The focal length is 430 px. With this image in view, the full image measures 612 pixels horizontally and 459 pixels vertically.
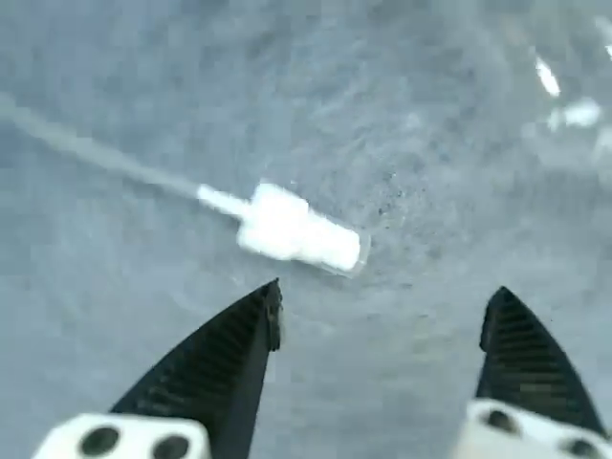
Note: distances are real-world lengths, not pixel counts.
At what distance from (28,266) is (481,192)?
168 millimetres

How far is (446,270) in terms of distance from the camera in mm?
165

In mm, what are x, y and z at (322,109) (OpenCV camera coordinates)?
(5, -38, 136)

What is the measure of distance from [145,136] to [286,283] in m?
0.073

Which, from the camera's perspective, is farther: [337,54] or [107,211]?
[107,211]

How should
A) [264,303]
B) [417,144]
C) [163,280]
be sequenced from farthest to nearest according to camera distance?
[163,280], [417,144], [264,303]

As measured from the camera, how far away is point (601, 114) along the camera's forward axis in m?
0.138

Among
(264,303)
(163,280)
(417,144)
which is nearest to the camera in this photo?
(264,303)

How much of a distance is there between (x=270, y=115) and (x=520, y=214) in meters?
0.095

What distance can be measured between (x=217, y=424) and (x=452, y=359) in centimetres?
13.4

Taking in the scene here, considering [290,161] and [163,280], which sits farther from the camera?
[163,280]

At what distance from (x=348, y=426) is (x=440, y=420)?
43 millimetres

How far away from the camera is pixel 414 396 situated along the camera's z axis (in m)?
0.196

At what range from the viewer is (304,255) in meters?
0.158

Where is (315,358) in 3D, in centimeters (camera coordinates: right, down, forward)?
(0.4, 5.5, 18.5)

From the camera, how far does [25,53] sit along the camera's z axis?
0.414 feet

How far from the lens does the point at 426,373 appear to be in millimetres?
190

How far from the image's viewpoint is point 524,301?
0.172 m

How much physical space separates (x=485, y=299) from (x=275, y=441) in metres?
0.119

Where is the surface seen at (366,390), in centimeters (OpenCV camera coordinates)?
(2.7, 7.2, 19.4)

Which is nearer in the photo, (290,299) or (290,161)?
(290,161)

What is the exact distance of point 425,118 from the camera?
138mm

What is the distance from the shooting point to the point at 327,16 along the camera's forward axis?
123mm
